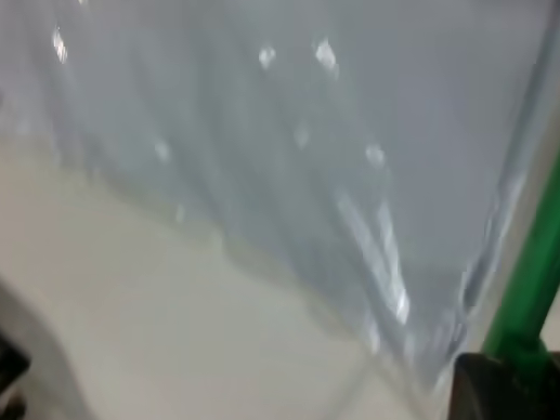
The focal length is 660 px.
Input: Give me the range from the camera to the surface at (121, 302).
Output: about 9.6 inches
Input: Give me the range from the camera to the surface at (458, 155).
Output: about 7.6 inches
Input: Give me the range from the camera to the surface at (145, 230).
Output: about 9.0 inches
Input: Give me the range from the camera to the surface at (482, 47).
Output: about 7.1 inches
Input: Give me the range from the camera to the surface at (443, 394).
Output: about 8.9 inches
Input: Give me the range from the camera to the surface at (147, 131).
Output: about 8.4 inches
